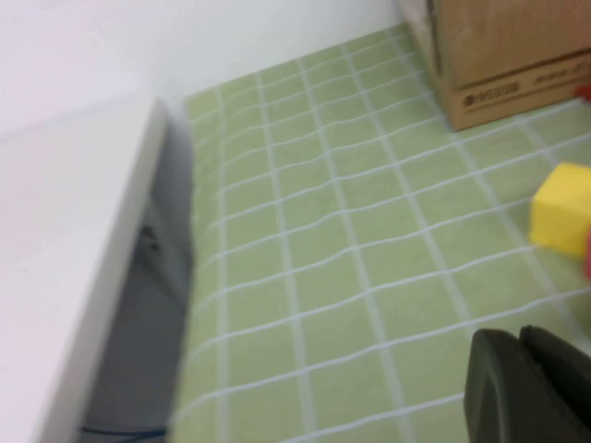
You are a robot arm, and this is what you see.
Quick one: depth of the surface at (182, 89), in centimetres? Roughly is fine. It's about 66 cm away.
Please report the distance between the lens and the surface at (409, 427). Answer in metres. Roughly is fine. Depth: 0.28 m.
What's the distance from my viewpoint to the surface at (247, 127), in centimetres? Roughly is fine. I'd say 56 cm.
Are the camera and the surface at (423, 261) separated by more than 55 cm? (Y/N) N
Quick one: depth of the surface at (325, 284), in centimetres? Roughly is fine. It's roughly 37 cm from the lens.
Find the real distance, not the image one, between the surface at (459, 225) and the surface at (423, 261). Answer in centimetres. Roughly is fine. The distance is about 4 cm.
